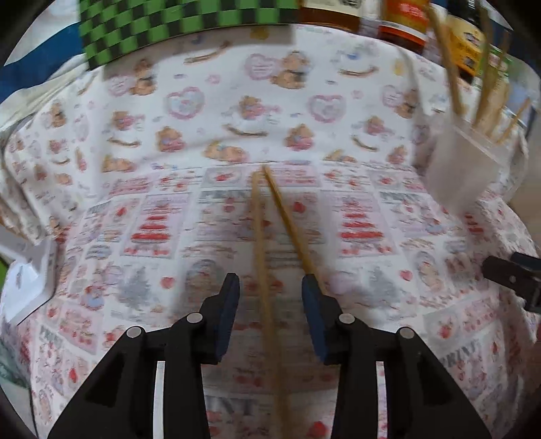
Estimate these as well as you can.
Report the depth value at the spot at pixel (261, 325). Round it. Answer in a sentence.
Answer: The scene depth at the spot at pixel (261, 325) is 11 cm.
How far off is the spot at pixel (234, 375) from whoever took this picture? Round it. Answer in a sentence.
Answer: The distance from the camera to the spot at pixel (234, 375) comes out to 9 cm.
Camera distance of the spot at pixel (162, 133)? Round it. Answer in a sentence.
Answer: From the look of it, the spot at pixel (162, 133) is 17 cm from the camera.
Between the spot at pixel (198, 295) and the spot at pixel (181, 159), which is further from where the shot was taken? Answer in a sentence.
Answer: Between the spot at pixel (198, 295) and the spot at pixel (181, 159), the one that lies farther from the camera is the spot at pixel (181, 159).
